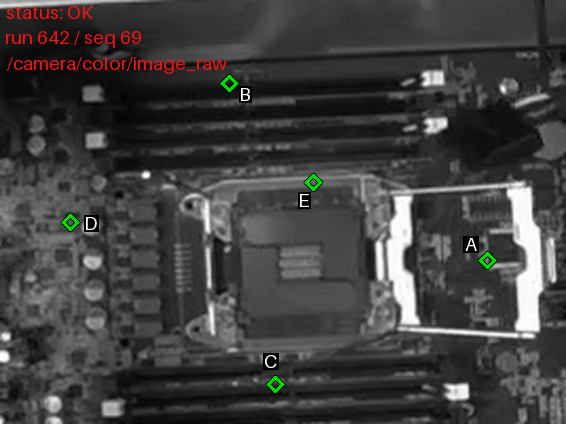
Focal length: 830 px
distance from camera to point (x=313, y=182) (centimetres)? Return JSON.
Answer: {"result_cm": 38.4}
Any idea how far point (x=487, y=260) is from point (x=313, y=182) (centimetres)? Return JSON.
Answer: {"result_cm": 8.5}
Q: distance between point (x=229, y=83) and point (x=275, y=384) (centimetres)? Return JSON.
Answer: {"result_cm": 13.7}
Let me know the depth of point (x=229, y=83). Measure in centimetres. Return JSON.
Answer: {"result_cm": 37.7}
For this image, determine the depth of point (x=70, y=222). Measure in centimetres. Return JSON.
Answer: {"result_cm": 36.6}
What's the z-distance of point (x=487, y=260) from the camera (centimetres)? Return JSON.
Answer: {"result_cm": 39.7}
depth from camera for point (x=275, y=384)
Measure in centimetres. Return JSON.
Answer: {"result_cm": 37.9}
